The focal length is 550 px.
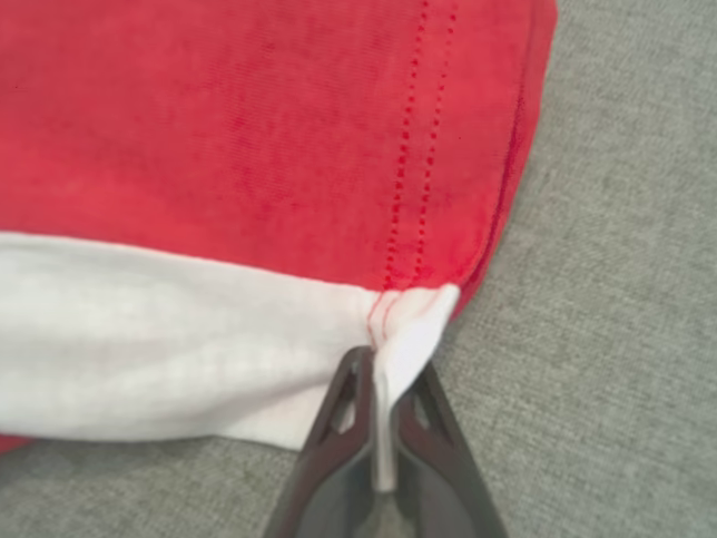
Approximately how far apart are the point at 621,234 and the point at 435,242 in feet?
0.13

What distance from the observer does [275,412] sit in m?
0.10

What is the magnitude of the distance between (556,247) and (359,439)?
61mm

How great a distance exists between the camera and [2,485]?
9.8cm

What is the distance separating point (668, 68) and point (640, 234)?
0.05 m

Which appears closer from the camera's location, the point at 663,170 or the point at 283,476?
the point at 283,476

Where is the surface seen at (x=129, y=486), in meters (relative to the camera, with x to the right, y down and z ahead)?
(-0.041, 0.039, 0.096)

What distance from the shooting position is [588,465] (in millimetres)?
91

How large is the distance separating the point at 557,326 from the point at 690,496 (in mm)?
36

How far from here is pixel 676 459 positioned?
91mm

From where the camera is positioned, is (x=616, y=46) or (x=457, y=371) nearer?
(x=457, y=371)

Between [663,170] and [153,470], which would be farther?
[663,170]

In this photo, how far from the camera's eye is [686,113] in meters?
0.13

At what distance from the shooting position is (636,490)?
89mm

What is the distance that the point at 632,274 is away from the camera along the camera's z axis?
0.360 ft

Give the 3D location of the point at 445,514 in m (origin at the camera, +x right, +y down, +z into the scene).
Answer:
(0.011, 0.031, 0.066)

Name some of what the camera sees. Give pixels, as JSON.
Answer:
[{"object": "garment", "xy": [97, 117]}]

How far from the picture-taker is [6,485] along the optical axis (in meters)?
0.10
